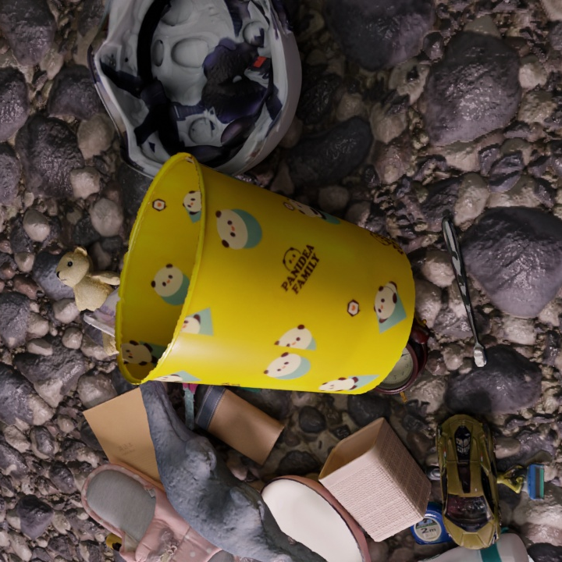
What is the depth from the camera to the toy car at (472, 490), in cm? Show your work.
Edges: (463, 414), (474, 549)
Actual span parallel to the image plane ≈ 16.1 cm
Span in pixels = √((474 − 463)² + (549 − 414)²) = 135 px
Focal length ≈ 720 px
Depth = focal length × actual span / span in pixels = 720 × 16.1 / 135 = 85.9 cm
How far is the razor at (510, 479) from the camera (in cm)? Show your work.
Edges: (426, 476), (544, 476)
Actual span parallel to the image plane ≈ 14.4 cm
Span in pixels = 544 − 426 = 118 px
Depth = focal length × actual span / span in pixels = 720 × 14.4 / 118 = 87.9 cm
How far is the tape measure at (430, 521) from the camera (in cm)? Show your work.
Edges: (429, 502), (442, 543)
Actual span parallel to the image plane ≈ 5.6 cm
Span in pixels = √((442 − 429)² + (543 − 502)²) = 43 px
Depth = focal length × actual span / span in pixels = 720 × 5.6 / 43 = 93.8 cm
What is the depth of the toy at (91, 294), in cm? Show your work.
Edges: (58, 260), (115, 352)
Actual span parallel to the image plane ≈ 14.8 cm
Span in pixels = √((115 − 58)² + (352 − 260)²) = 108 px
Depth = focal length × actual span / span in pixels = 720 × 14.8 / 108 = 98.7 cm
